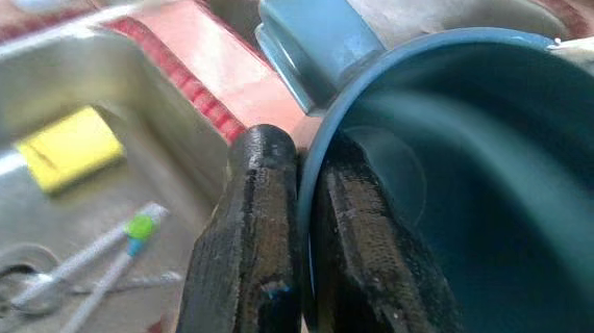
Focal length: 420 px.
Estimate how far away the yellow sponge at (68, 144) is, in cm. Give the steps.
True span ≈ 7.1 cm
Edge pixels: (56, 121), (85, 177)
Apparent span = sqrt((85 - 56)^2 + (177 - 121)^2) = 63 px
Depth = focal length * true span / apparent span = 420 * 7.1 / 63 = 47.3 cm
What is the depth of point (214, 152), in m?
0.361
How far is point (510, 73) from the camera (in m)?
0.076
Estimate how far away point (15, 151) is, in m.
0.455
